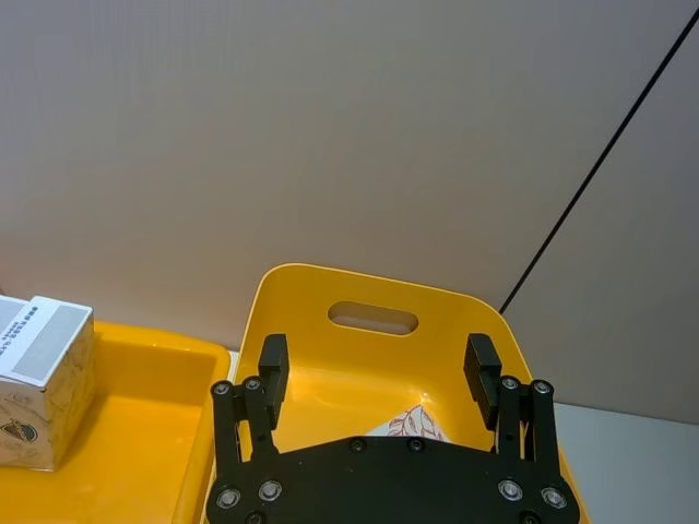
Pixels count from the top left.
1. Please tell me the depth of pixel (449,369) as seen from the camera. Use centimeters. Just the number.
40.1
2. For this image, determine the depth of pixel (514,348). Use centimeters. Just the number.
33.5
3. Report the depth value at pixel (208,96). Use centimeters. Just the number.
26.1
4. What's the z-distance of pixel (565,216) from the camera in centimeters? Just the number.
31.6
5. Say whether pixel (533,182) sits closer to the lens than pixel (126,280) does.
yes
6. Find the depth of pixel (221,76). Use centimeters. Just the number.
25.4
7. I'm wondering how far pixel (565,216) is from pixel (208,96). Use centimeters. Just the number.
26.1
